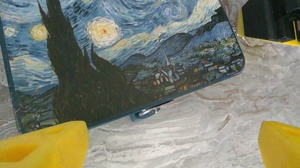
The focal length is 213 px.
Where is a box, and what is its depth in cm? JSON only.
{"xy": [114, 31], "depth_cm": 15.4}
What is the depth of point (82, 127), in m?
0.09
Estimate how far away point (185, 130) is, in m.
0.23
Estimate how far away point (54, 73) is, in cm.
13.2
